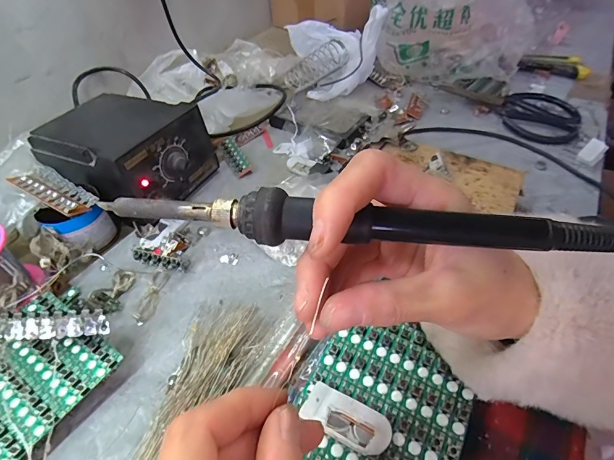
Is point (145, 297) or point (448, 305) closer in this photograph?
point (448, 305)

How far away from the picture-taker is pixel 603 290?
0.15 meters

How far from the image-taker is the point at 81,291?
334 mm

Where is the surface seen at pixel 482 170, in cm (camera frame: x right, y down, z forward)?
(17.6, -5.9, 36.8)

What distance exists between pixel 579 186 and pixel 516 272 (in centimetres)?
33.5

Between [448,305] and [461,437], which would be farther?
[461,437]

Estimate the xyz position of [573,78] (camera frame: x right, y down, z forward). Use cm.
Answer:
(42.1, -23.9, 57.6)

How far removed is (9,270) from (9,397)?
0.382 feet

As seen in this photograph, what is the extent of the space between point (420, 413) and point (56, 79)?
56.7 cm

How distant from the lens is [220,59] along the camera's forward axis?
0.67 m

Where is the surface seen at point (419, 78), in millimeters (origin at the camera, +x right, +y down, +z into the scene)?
(172, -232, 565)

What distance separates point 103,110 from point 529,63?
0.63 meters

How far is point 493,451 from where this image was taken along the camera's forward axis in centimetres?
23.3

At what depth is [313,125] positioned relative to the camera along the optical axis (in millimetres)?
483

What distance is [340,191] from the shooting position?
0.435 ft

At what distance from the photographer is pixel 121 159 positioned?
33.7 cm

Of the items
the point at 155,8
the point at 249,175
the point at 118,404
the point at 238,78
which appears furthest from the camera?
the point at 238,78

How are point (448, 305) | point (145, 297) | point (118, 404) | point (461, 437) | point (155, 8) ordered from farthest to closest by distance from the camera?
point (155, 8) > point (145, 297) > point (118, 404) > point (461, 437) > point (448, 305)

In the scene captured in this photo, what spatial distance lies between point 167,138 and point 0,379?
23.0cm

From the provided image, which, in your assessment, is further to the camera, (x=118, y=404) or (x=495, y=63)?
(x=495, y=63)

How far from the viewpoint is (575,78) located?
0.58 metres

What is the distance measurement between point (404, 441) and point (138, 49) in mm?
597

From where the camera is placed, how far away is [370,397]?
9.09 inches
